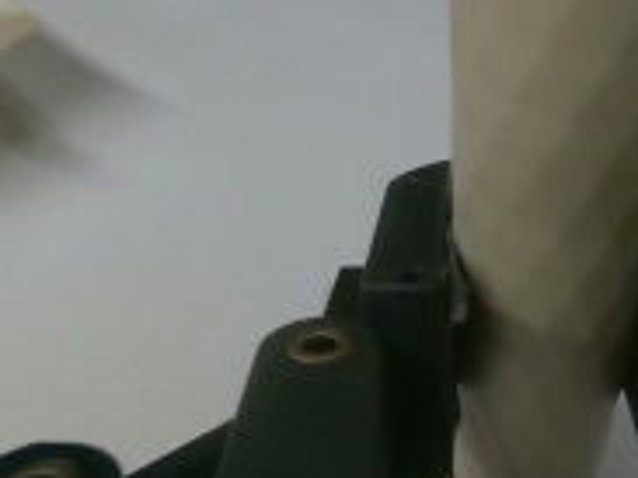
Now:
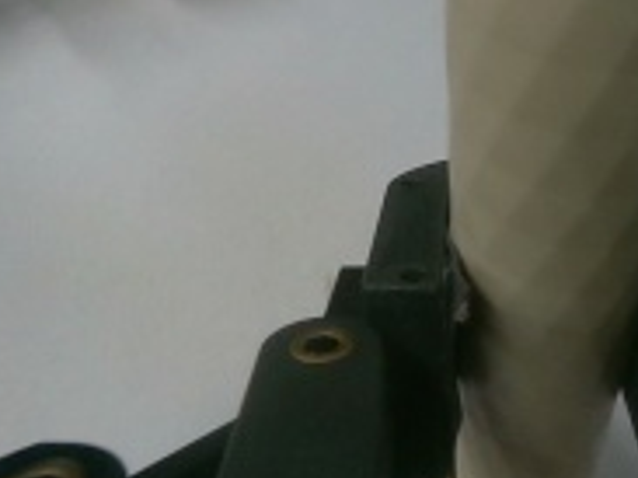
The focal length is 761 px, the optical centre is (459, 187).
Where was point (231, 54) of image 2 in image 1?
[38, 249]
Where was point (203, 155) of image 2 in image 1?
[22, 378]
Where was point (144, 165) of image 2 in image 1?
out of view
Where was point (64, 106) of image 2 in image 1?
out of view
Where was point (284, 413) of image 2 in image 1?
on the gripper
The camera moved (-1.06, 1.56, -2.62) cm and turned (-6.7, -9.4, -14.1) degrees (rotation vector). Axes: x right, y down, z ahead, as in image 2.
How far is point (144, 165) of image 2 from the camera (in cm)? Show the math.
Same point in image 1: out of view, so can't triangulate
Depth ≈ 33.7 cm
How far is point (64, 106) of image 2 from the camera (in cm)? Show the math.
Same point in image 1: out of view, so can't triangulate
Depth ≈ 37.0 cm
